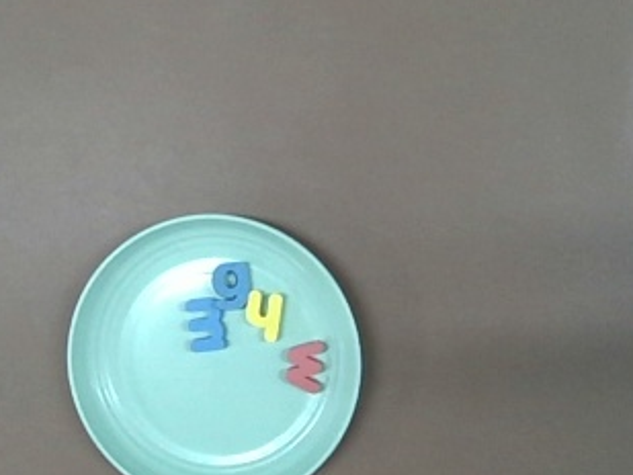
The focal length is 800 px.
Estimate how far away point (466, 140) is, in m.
0.531
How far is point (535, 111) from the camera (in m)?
0.524
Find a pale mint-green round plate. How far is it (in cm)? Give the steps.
Pixel: (214, 426)
Edge pixels: (68, 361), (359, 361)
Size in pixels = 359 - 68 = 291 px
Real size ~ 19.9 cm
Depth = focal length * real size / size in pixels = 800 * 19.9 / 291 = 54.7 cm
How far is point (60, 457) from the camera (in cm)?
58.2
